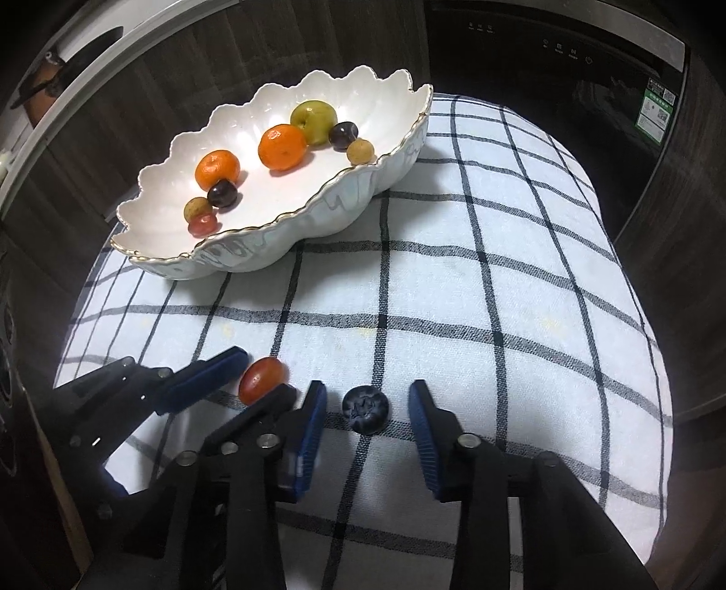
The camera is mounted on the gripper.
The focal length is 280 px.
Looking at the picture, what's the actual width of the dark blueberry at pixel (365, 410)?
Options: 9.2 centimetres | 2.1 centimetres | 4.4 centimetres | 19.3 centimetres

2.1 centimetres

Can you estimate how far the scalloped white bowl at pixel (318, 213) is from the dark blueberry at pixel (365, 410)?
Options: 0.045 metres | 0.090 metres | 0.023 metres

0.090 metres

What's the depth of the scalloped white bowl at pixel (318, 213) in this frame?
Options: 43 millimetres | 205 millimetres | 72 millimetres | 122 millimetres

122 millimetres

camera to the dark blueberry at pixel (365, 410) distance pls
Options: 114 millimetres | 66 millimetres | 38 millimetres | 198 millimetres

114 millimetres

